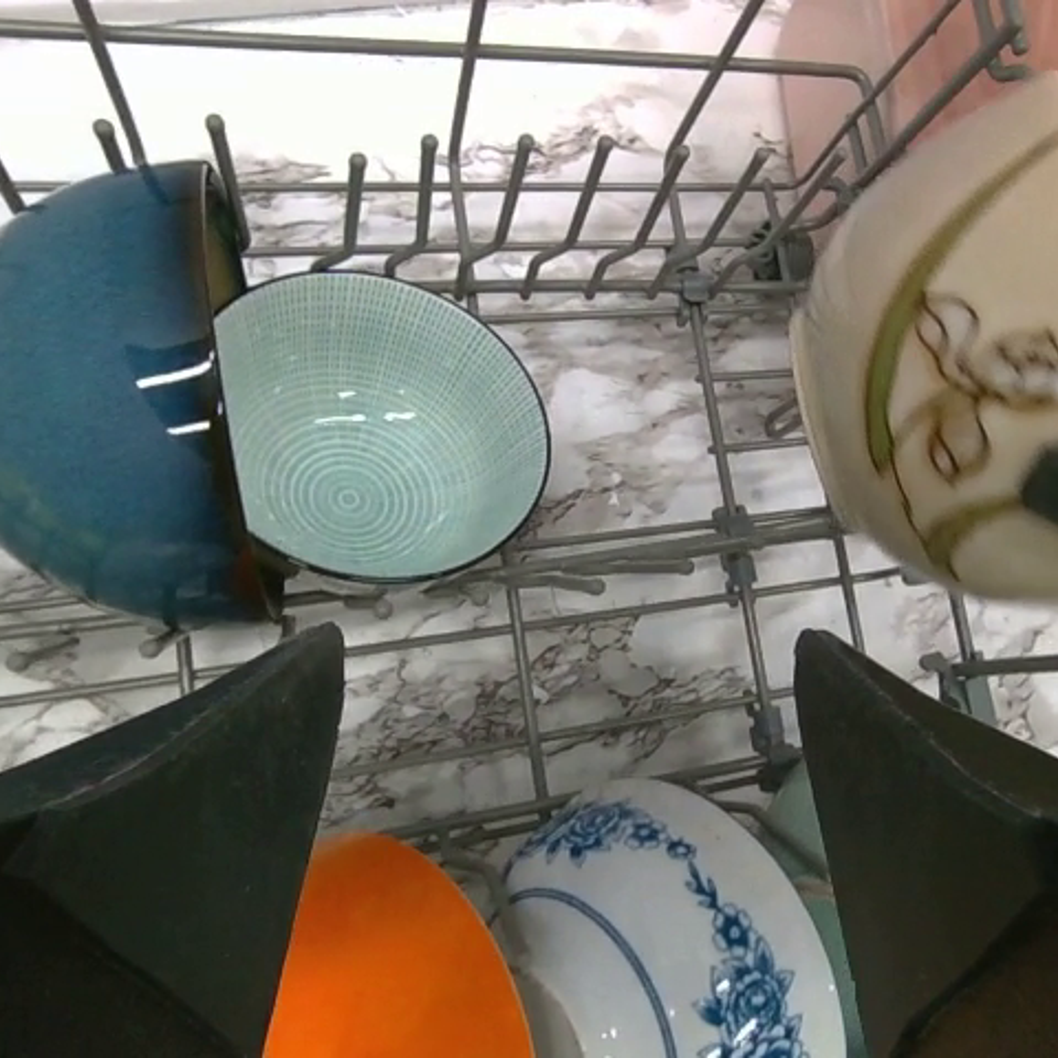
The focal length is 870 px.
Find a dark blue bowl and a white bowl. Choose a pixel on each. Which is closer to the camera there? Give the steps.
Dark blue bowl: at (67, 395), depth ≈ 18.0 cm
White bowl: at (666, 926), depth ≈ 21.4 cm
Comparison: 18.0 < 21.4
Closer to the camera: dark blue bowl
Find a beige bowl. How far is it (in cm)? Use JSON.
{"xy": [975, 331], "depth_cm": 15.8}
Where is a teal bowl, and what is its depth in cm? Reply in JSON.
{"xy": [386, 424], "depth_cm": 30.1}
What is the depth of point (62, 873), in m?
0.073
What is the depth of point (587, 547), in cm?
35.7
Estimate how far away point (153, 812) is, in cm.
8.8
